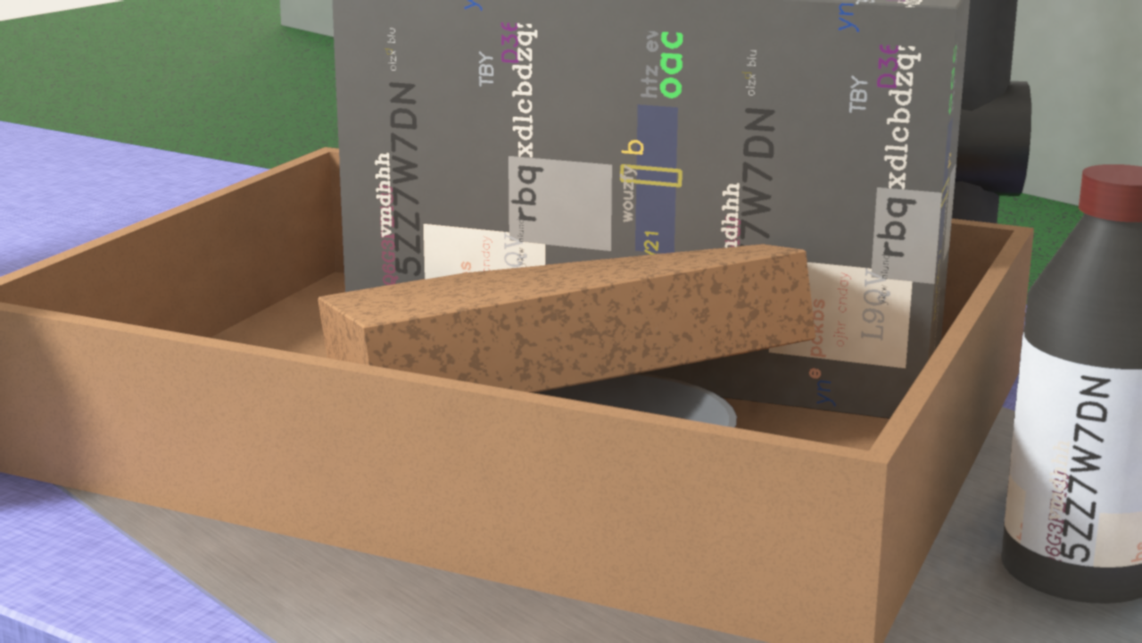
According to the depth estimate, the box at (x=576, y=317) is 67.4 cm from the camera.
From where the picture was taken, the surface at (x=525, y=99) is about 75.7 cm away.
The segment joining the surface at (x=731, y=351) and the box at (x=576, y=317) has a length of 7.1 cm.
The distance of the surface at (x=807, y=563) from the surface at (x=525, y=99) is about 29.3 cm.
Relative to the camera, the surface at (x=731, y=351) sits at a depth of 69.6 cm.
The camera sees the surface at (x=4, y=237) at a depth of 103.6 cm.
